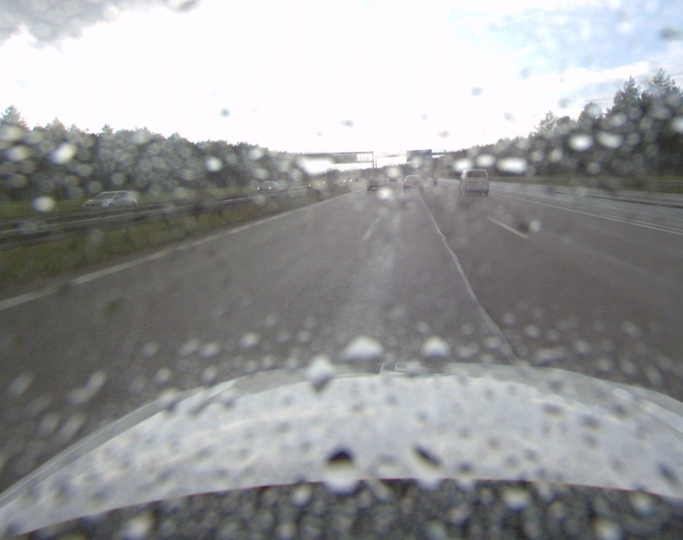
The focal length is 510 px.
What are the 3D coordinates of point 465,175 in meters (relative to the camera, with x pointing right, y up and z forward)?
(8.61, 6.32, 33.65)

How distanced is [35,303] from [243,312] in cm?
297

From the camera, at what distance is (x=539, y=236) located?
38.8 feet

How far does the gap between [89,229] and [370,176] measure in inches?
1723

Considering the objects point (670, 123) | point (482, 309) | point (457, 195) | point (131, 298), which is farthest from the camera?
point (670, 123)

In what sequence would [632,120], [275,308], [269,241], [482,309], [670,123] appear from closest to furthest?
[482,309], [275,308], [269,241], [670,123], [632,120]

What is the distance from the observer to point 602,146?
66.1 metres

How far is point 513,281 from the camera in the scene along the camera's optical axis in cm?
708

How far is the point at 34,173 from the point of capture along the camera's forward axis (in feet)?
240

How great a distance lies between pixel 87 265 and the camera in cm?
1041

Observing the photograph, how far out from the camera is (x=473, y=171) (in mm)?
32573

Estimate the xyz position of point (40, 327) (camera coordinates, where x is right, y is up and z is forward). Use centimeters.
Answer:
(-310, -53, 598)

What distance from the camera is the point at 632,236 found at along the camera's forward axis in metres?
11.2

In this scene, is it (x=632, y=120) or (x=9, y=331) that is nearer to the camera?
(x=9, y=331)

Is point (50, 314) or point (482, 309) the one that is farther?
point (50, 314)

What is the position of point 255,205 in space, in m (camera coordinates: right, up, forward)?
(-3.51, 2.77, 21.84)

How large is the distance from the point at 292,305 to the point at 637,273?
498 centimetres

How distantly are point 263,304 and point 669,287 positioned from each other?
5.25 metres

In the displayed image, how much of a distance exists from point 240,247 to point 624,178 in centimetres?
5150

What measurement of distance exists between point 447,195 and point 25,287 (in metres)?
28.0

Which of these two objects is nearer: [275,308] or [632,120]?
[275,308]

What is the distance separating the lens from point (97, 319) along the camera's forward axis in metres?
6.20

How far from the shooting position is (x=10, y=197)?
75.2 meters
